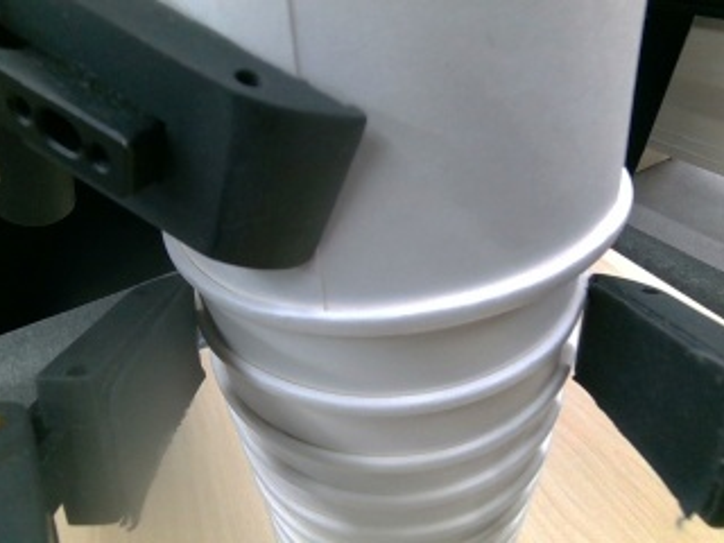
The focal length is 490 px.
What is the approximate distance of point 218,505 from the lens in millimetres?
342

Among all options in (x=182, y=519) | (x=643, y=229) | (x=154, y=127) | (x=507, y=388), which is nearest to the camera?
(x=154, y=127)

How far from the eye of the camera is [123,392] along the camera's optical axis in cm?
6.6

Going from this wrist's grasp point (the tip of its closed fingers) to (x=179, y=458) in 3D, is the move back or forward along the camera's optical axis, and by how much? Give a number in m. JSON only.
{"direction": "forward", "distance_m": 0.260}

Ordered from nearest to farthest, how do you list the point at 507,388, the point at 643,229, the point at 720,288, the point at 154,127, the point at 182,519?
the point at 154,127 < the point at 507,388 < the point at 182,519 < the point at 720,288 < the point at 643,229

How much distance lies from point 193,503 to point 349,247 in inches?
13.85

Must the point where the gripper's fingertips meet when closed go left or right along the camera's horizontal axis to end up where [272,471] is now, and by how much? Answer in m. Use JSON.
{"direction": "left", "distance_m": 0.022}

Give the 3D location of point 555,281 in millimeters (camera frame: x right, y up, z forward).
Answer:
(26, -1, 68)

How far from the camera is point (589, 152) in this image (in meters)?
0.063

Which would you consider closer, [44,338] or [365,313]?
[365,313]

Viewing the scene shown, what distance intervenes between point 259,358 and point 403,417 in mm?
25

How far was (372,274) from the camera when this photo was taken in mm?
63

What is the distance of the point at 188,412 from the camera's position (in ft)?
1.329

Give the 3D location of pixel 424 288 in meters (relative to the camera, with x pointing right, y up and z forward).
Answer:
(0.008, -0.002, 0.064)

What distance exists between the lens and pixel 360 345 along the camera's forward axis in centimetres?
6.9

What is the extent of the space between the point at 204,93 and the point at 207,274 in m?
0.028

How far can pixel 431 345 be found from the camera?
70 millimetres

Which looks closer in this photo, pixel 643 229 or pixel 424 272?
pixel 424 272

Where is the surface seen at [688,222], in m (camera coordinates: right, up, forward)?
(1.037, 0.154, 1.592)

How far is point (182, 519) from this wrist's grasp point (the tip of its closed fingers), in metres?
0.308

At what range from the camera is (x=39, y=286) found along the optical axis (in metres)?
1.216

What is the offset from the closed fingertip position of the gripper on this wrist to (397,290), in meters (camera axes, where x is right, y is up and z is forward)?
(0.000, 0.004, -0.049)

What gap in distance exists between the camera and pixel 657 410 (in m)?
0.079

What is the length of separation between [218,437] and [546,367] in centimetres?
35.1

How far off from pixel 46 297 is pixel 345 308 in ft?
4.711

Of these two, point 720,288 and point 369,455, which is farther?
point 720,288

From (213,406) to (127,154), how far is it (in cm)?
38.8
